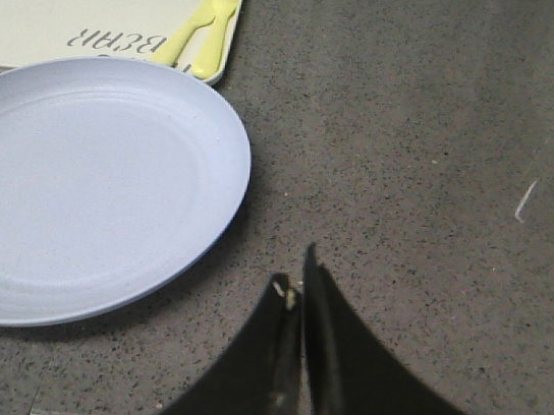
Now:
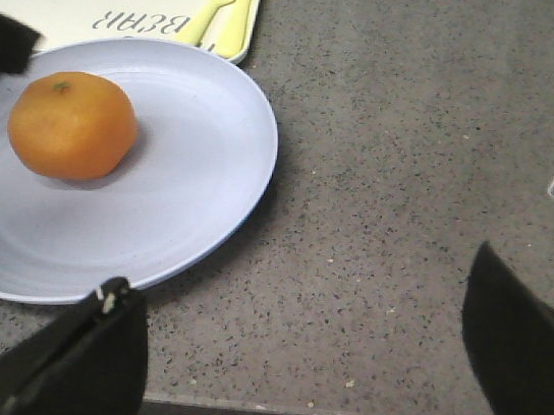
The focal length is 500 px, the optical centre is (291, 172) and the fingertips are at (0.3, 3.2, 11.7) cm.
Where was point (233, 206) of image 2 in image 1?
[204, 229]
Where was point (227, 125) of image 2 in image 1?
[201, 146]
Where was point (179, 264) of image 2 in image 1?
[148, 287]
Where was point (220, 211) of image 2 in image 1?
[191, 233]
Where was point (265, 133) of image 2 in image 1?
[238, 155]
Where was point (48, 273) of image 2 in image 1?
[13, 294]
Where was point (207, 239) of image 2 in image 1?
[176, 261]
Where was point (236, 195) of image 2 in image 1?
[208, 217]
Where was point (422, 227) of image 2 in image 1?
[390, 250]
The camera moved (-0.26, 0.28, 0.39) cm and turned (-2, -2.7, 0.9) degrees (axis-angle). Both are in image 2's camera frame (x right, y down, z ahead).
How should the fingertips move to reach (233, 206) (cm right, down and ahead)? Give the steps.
In image 1: (204, 229)
Lens distortion: small
Corrected for the turn = (204, 229) rotated by (2, 2.7, -0.9) degrees = (229, 212)
Parallax in y = 212 - 206 = 6 px, too small to triangulate
Estimated depth ~ 31.5 cm
Right of the camera = (x - centre x) * depth / focal length = (233 - 291) * 31.5 / 500 = -3.7 cm
Down from the camera = (y - centre y) * depth / focal length = (206 - 172) * 31.5 / 500 = 2.1 cm
From the fingertips = (right, down, depth) - fingertips = (-3.7, 2.1, 31.5) - (0.3, 3.2, 11.7) = (-4.0, -1.1, 19.8) cm
Between the fingers? no
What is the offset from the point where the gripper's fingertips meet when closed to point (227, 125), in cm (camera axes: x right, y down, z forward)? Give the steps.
In image 1: (201, 146)
Lens distortion: small
Corrected for the turn = (201, 146) rotated by (2, 2.7, -0.9) degrees = (224, 130)
Parallax in y = 130 - 125 = 5 px, too small to triangulate
Estimated depth ~ 37.2 cm
Right of the camera = (x - centre x) * depth / focal length = (227 - 291) * 37.2 / 500 = -4.8 cm
Down from the camera = (y - centre y) * depth / focal length = (125 - 172) * 37.2 / 500 = -3.5 cm
From the fingertips = (right, down, depth) - fingertips = (-4.8, -3.5, 37.2) - (0.3, 3.2, 11.7) = (-5.1, -6.7, 25.5) cm
Between the fingers? no
